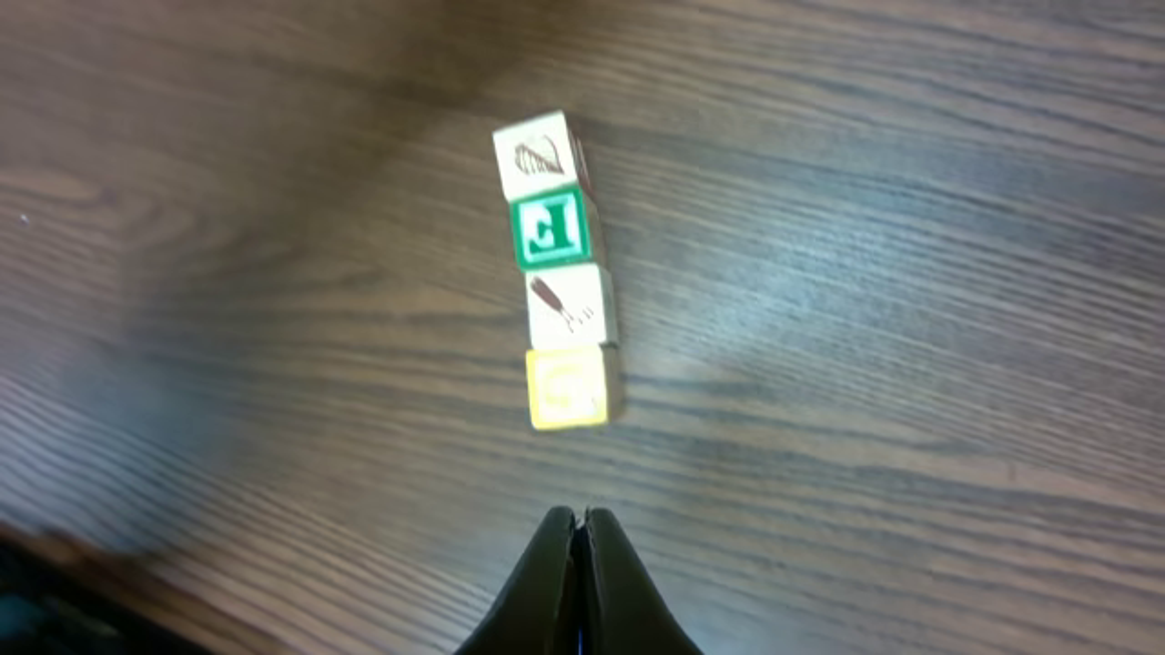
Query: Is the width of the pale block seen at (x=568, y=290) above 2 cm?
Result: Yep
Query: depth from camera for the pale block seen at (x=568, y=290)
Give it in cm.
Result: Approx. 22.5 cm
